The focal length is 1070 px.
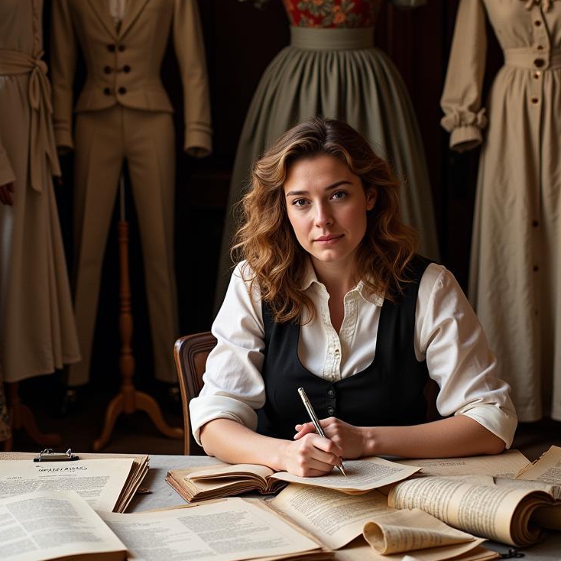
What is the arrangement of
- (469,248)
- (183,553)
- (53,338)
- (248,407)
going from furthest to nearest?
(469,248) → (53,338) → (248,407) → (183,553)

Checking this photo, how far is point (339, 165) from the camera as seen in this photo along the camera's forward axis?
1.94m

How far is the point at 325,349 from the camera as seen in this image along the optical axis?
1943mm

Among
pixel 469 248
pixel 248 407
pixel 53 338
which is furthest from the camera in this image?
pixel 469 248

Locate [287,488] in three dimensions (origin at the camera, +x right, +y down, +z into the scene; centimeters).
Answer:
(1, 29, 150)

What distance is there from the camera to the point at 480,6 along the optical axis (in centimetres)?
337

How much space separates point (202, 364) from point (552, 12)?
1.85 metres

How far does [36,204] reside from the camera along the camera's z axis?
318 centimetres

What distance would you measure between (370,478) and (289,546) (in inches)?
10.4

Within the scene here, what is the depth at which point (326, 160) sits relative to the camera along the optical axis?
194 centimetres

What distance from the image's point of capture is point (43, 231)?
319cm

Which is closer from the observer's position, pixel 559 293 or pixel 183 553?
pixel 183 553

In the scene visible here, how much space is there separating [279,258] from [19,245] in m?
1.34

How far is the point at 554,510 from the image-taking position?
1334 millimetres

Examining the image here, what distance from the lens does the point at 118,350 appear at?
407 centimetres

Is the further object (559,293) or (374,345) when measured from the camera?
(559,293)

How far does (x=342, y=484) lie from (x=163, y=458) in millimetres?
341

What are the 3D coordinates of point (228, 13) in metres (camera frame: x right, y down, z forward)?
(-0.19, -0.97, 3.84)

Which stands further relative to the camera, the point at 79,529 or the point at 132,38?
the point at 132,38

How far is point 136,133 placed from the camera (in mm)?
3523

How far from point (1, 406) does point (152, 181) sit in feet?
3.10

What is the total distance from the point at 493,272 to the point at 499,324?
0.17 metres

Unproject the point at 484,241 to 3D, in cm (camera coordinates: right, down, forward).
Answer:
(65, -12, 338)
